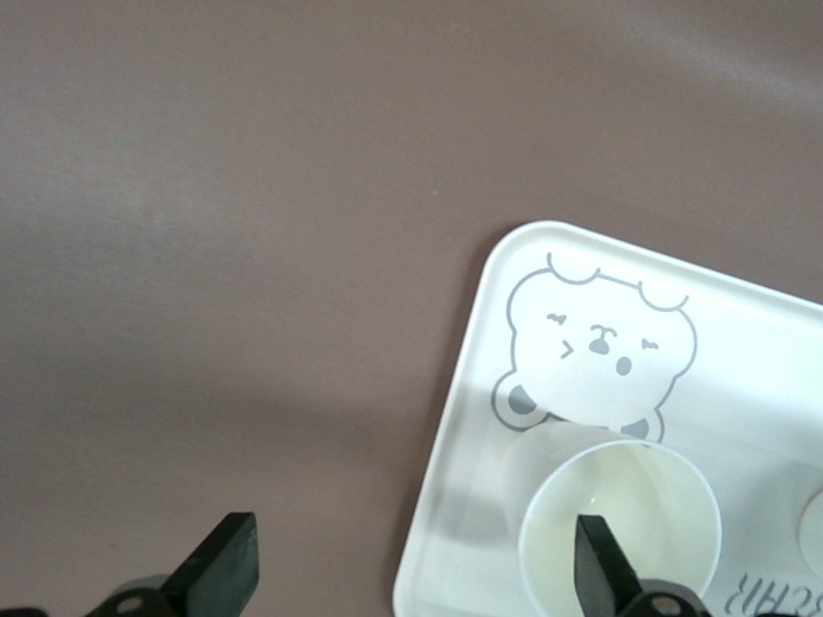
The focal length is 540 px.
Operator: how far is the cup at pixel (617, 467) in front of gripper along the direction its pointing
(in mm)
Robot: Roughly 108mm.
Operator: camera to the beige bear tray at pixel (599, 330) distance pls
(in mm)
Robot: I'd say 274mm.
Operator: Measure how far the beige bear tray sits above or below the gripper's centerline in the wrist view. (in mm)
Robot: Move 57mm up.
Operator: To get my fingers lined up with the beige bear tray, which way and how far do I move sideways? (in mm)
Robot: It comes to 86mm right.
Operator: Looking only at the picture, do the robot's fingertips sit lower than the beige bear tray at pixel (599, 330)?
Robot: Yes.
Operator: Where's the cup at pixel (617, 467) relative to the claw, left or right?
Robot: Right!
